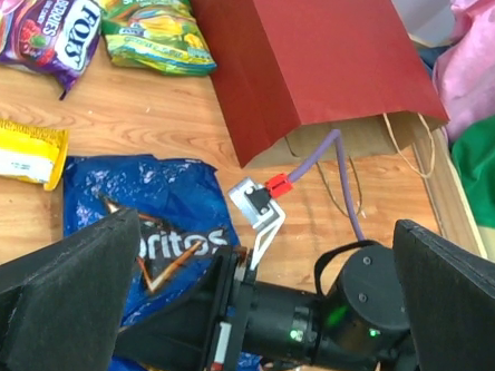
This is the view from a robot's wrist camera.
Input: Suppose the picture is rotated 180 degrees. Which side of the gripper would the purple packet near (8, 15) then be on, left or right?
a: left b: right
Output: b
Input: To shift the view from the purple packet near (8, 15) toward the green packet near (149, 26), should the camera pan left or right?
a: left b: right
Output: b
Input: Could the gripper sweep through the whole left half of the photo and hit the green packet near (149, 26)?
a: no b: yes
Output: b
